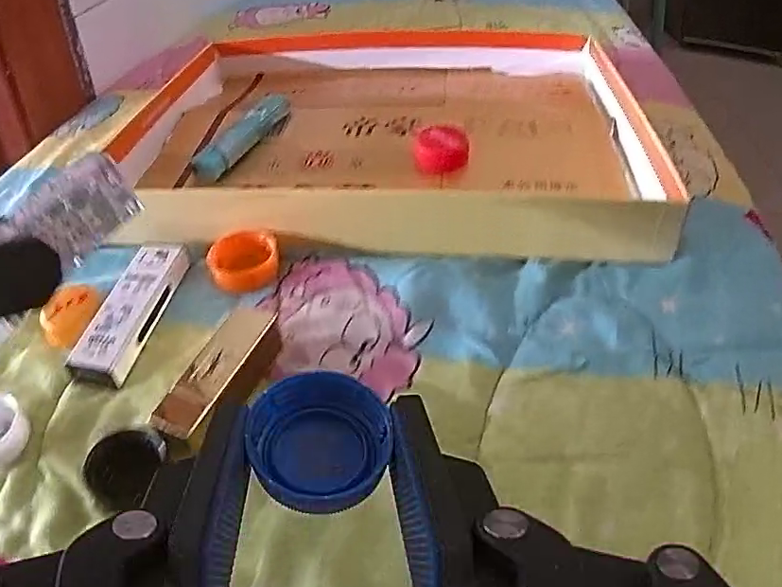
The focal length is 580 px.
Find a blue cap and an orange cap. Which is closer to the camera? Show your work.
Blue cap: at (315, 432), depth ≈ 11.9 cm
Orange cap: at (246, 257), depth ≈ 26.3 cm
Compare the depths: 11.9 < 26.3
Answer: blue cap
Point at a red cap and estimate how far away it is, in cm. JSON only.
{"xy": [441, 151], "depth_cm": 29.6}
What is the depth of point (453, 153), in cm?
29.5
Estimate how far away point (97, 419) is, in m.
0.203
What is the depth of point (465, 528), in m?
0.077
